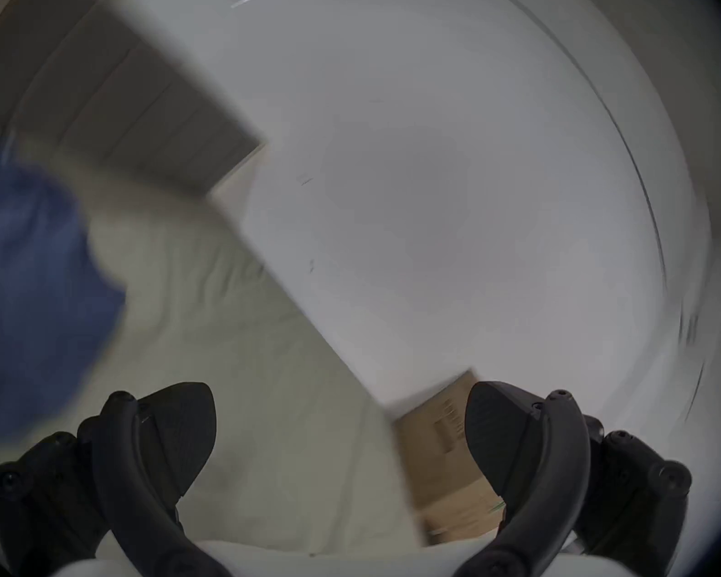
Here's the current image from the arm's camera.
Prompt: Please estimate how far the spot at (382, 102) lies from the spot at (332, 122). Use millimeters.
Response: 268 millimeters

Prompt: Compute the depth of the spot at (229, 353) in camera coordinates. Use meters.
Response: 0.505 meters

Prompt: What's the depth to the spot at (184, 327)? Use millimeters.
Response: 416 millimeters

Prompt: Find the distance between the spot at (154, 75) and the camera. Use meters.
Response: 0.312 meters

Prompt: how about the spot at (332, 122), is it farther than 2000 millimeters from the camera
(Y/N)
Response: N

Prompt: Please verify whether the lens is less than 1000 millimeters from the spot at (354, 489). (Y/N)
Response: Y

